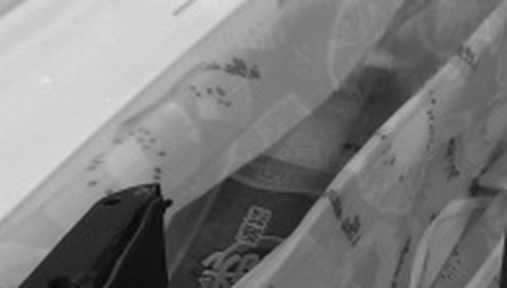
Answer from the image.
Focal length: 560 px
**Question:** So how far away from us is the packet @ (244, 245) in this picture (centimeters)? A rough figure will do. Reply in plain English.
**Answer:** About 27cm from the camera.

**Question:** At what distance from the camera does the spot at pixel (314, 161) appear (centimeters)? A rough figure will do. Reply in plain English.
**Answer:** Around 30cm.

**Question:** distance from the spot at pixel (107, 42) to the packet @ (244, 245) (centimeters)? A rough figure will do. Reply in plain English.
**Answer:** roughly 21cm

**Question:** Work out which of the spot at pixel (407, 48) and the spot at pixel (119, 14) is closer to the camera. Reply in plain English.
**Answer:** That would be the spot at pixel (407, 48).

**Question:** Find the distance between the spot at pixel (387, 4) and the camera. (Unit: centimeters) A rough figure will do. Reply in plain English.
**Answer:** 25cm.

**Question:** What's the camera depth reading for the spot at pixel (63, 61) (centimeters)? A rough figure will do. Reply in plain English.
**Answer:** Maybe 41cm.

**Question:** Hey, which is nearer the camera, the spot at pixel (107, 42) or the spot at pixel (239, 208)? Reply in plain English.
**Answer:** The spot at pixel (239, 208), I think.

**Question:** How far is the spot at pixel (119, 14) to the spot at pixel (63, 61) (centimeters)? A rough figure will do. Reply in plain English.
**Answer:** About 6cm.

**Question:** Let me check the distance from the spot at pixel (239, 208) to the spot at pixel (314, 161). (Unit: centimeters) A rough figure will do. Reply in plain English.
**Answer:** Around 5cm, point to point.

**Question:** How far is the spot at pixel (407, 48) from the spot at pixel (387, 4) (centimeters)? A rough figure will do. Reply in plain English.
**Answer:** Looks like 4cm.

